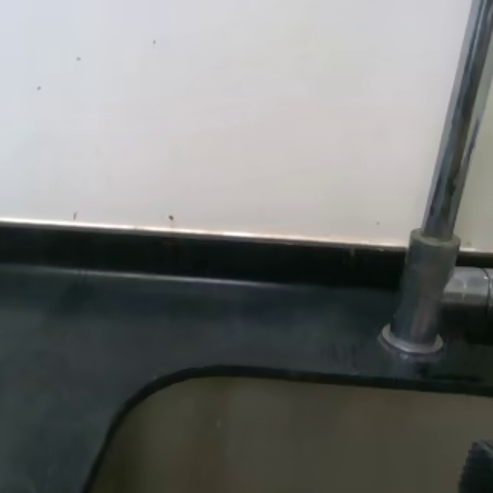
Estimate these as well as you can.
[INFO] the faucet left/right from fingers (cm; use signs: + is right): +16
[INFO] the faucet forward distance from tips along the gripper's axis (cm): 26
